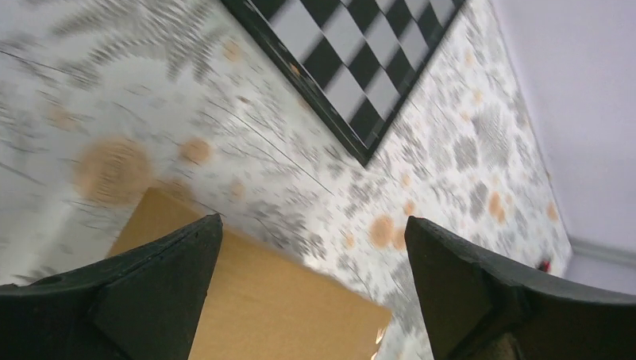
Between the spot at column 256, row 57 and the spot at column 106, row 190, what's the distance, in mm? 147 mm
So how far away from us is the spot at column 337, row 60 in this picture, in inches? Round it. 12 in.
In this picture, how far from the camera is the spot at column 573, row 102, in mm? The spot at column 573, row 102 sits about 579 mm away.
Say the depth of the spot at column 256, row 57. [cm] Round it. It's 27 cm away.
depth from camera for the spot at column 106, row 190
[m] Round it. About 0.22 m.
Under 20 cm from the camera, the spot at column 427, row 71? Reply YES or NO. NO
